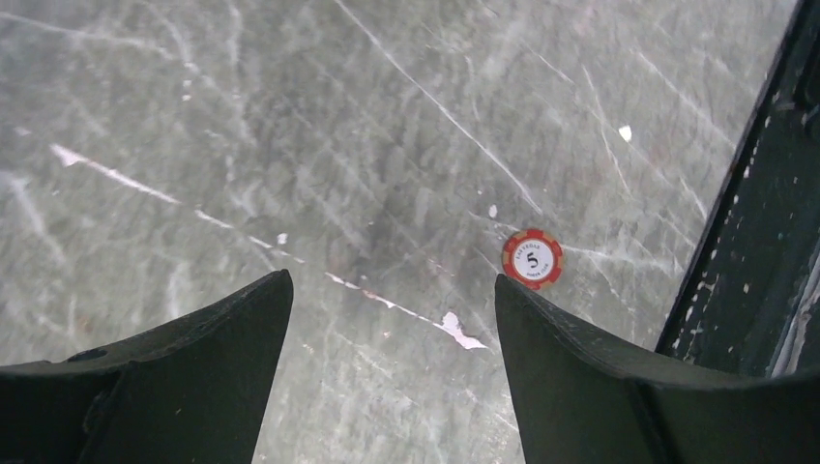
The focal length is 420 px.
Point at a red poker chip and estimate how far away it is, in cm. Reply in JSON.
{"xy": [534, 253], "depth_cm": 27.5}
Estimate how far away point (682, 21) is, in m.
0.291
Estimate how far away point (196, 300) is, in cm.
27.9
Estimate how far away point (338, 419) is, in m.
0.271
